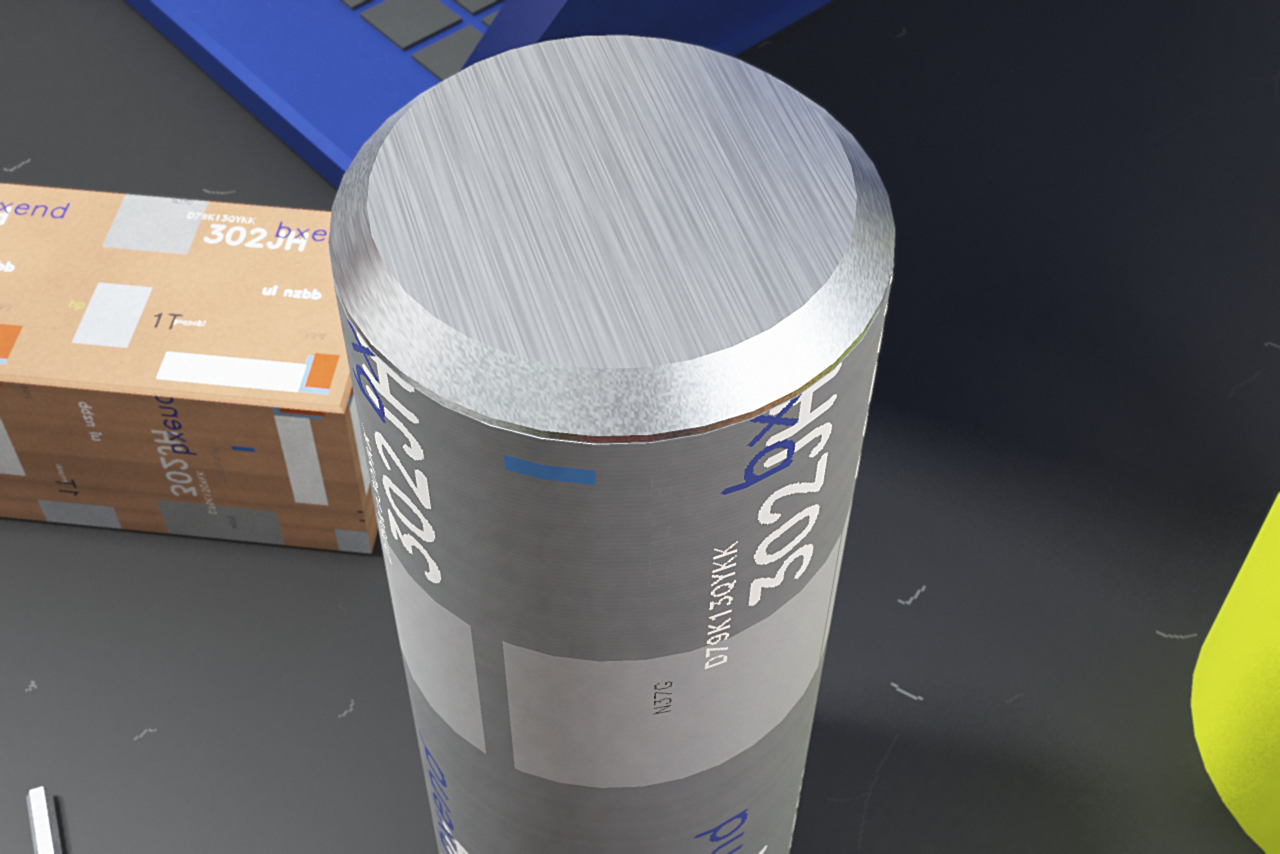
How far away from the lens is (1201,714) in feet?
0.878

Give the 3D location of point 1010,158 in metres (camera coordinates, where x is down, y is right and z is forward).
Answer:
(-0.058, 0.079, 0.359)

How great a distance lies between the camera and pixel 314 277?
0.915 ft

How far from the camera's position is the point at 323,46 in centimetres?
36.2

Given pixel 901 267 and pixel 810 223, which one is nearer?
pixel 810 223

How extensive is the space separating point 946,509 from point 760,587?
0.140 m

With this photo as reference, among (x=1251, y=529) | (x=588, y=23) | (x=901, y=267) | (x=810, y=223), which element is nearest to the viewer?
(x=810, y=223)

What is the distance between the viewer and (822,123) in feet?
0.526

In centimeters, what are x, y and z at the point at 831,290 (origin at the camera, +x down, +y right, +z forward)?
(-1.2, 1.7, 14.7)

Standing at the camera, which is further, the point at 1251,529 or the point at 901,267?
the point at 901,267

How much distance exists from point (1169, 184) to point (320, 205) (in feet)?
0.586

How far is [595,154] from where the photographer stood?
0.157m

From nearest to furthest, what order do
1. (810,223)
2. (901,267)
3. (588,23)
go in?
1. (810,223)
2. (588,23)
3. (901,267)

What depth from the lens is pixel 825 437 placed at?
15.4cm

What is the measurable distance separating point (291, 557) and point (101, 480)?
1.35 inches

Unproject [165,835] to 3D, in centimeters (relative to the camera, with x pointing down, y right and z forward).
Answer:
(6.3, -7.3, 25.7)

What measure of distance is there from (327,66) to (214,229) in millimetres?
84

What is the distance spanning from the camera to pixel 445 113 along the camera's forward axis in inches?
6.32

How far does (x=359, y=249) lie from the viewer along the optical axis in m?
0.150

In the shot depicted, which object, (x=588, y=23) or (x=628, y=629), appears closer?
(x=628, y=629)

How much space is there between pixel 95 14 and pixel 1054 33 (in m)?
0.222

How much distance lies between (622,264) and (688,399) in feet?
0.049

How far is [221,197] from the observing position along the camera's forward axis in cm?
34.9
